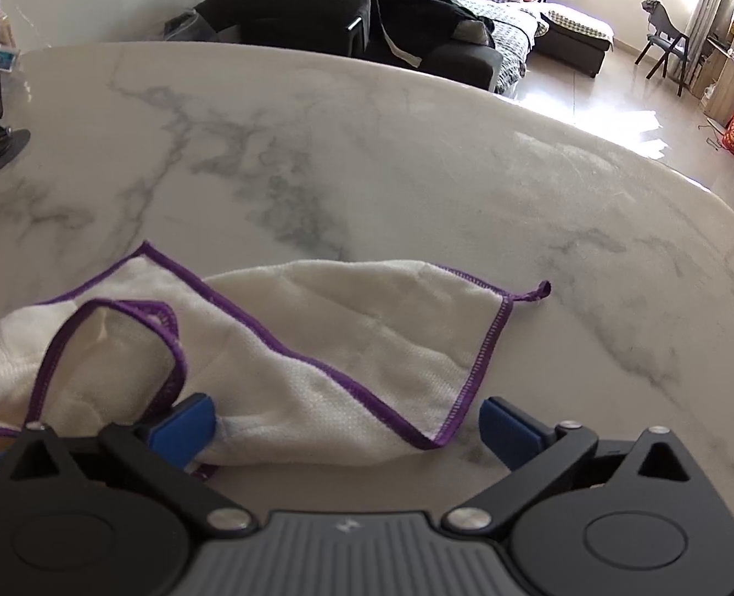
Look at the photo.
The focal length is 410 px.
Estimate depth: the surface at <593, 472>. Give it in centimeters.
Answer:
Close to 7.7 cm.
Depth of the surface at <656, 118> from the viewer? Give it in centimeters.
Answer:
Roughly 215.9 cm from the viewpoint.
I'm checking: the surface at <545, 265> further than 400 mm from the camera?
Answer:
no
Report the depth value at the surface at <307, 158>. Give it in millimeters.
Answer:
Depth: 256 mm.
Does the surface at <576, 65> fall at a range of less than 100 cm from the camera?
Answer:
no
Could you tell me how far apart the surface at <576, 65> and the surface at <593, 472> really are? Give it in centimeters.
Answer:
322.6 cm
